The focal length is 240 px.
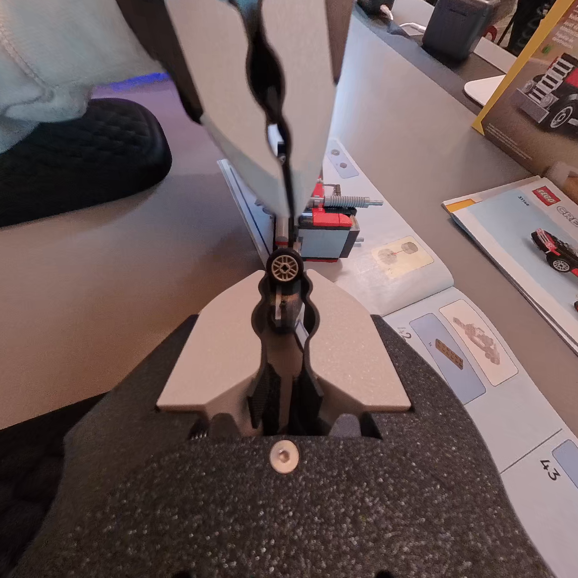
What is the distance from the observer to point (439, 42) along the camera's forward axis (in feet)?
1.21

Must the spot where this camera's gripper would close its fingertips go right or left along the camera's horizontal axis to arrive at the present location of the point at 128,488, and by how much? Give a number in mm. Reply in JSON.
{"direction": "left", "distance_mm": 28}

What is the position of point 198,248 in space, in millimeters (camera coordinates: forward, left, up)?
(187, 70, 31)

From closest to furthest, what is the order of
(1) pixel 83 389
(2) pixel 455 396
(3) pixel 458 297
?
(2) pixel 455 396 → (1) pixel 83 389 → (3) pixel 458 297

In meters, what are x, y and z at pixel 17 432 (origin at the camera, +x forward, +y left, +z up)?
(0.114, 0.127, -0.067)

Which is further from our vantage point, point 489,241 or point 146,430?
point 489,241

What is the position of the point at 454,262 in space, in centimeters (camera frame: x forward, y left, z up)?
(19.6, -13.4, 2.2)

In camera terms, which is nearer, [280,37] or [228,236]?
[280,37]

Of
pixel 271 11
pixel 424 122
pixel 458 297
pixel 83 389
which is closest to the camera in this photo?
pixel 271 11

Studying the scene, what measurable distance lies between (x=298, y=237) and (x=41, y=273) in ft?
0.59

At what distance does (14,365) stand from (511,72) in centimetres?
47.2

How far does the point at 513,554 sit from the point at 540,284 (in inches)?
8.70

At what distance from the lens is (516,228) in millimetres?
213

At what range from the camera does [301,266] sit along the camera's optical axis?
0.13 m

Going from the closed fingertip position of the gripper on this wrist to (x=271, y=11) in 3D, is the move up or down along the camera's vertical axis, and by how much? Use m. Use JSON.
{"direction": "up", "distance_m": 0.102}

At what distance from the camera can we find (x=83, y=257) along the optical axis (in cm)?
17.7

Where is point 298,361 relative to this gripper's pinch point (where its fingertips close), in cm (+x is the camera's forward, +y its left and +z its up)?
(0.8, -0.8, -5.4)

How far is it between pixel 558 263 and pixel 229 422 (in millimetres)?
280

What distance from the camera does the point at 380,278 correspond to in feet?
0.60

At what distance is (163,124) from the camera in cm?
25.5

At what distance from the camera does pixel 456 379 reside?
153 mm

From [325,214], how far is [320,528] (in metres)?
0.14

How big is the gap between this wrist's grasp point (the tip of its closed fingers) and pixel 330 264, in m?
0.06

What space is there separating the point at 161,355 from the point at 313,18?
14.3 centimetres

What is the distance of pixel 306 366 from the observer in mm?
74

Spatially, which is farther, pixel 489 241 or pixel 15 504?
pixel 489 241

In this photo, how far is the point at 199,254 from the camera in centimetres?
18.4
